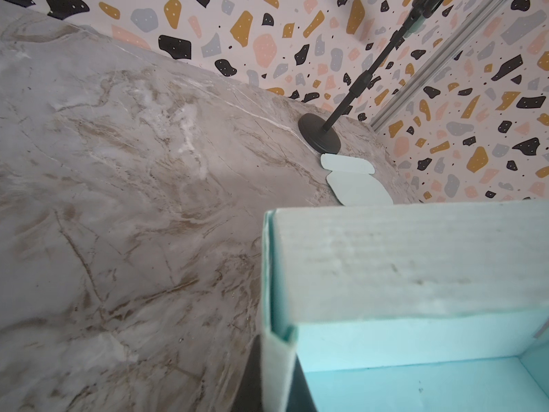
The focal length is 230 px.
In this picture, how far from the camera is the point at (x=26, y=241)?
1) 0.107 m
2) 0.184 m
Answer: 2
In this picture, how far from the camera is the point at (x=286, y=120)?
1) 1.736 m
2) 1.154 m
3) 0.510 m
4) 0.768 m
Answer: 3
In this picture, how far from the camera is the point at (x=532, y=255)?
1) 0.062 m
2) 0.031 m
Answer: 1
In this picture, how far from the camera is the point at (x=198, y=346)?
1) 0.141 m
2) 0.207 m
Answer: 2
